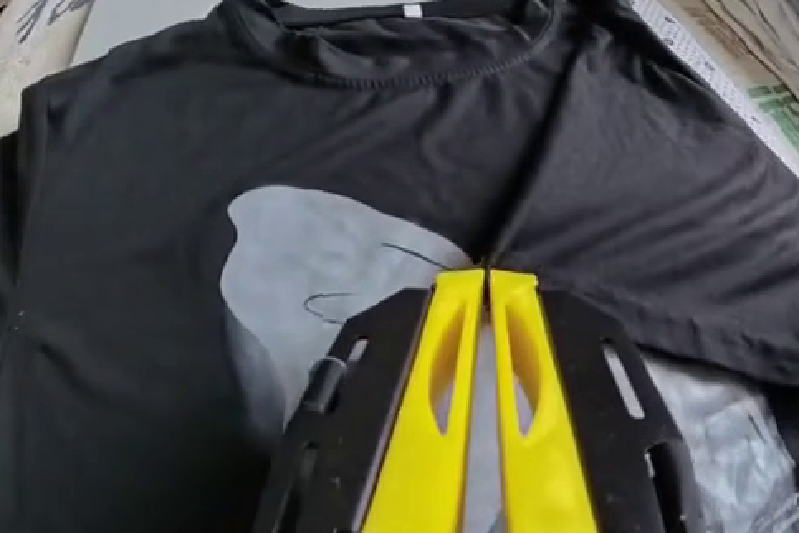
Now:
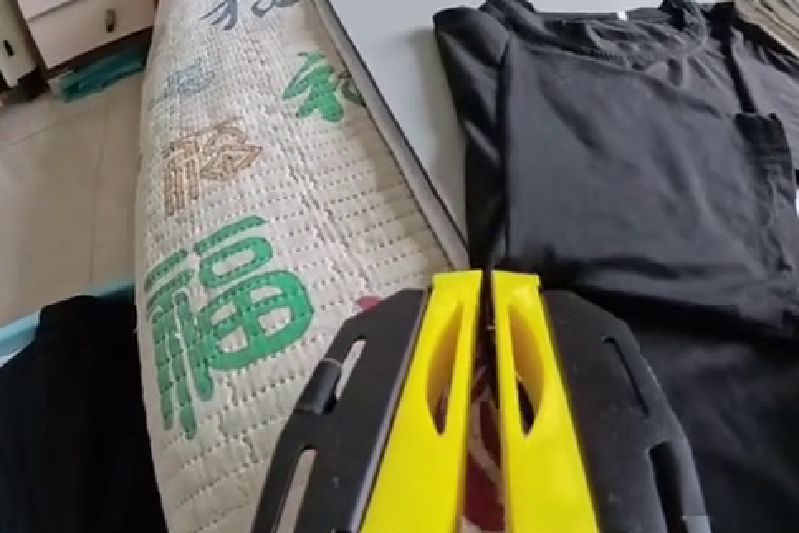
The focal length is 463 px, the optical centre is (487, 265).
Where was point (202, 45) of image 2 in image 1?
out of view
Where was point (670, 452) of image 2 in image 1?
on the gripper
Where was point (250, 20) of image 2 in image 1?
[42, 30]
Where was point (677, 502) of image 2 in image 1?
on the gripper
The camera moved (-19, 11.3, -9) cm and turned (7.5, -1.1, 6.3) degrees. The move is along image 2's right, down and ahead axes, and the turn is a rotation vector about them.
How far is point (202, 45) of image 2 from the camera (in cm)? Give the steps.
In image 1: out of view, so can't triangulate
Estimated depth ≈ 37.3 cm
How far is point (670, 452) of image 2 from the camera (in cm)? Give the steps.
In image 1: it moves with the camera, so can't triangulate
Estimated depth ≈ 7.2 cm
